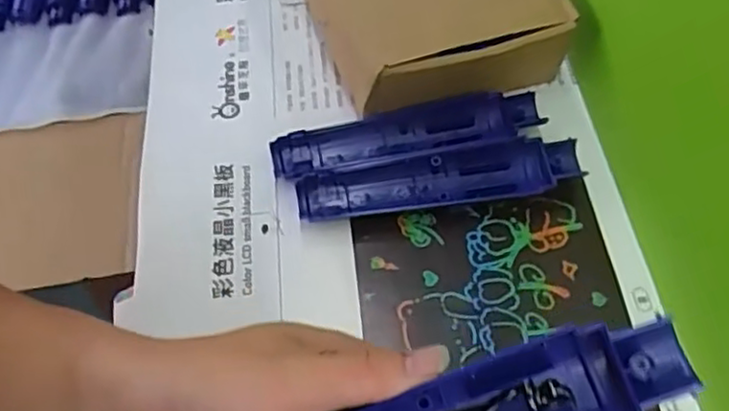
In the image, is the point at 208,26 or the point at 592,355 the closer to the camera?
the point at 592,355

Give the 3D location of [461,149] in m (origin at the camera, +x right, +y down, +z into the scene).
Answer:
(0.058, -0.033, 0.418)

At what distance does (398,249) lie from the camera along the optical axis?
0.408 metres

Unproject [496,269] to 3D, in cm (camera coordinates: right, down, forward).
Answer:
(7.5, 3.7, 39.6)

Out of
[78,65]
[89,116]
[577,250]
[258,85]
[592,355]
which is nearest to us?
[592,355]

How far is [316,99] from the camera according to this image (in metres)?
0.468

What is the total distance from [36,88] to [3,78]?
0.165ft

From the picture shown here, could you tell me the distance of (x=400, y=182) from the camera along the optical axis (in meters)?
0.421

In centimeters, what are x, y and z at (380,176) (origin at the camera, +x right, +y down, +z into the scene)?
(1.0, -1.7, 41.9)

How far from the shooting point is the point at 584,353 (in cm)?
23.3

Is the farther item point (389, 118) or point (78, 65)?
point (78, 65)

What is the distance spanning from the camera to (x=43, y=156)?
0.626 meters

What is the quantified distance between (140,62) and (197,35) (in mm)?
194

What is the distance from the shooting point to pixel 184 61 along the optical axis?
0.480m

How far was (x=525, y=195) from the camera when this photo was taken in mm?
408

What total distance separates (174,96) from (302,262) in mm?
152

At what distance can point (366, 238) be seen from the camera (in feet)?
1.345

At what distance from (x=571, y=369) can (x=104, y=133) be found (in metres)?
0.498

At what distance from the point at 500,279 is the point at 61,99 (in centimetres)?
44.3

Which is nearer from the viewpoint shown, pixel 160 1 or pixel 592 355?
pixel 592 355

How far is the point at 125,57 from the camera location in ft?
2.223

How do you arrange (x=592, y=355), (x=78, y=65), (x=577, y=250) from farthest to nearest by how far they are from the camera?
1. (x=78, y=65)
2. (x=577, y=250)
3. (x=592, y=355)

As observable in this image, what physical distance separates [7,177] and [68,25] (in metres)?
0.182
